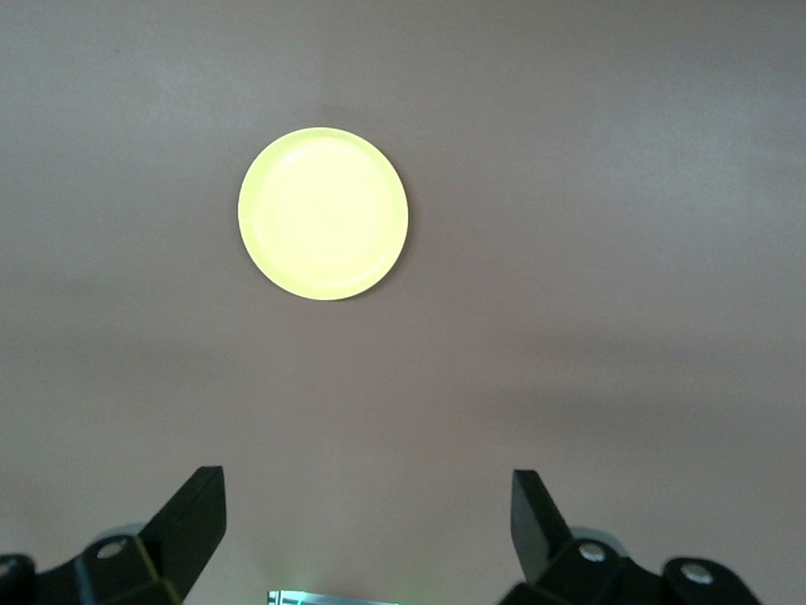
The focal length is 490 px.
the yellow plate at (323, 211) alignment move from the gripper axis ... 7.7 cm to the left; 11.8 cm up
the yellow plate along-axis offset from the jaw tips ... 39.2 cm
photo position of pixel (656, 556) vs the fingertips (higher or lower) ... lower
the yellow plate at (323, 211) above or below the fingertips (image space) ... above
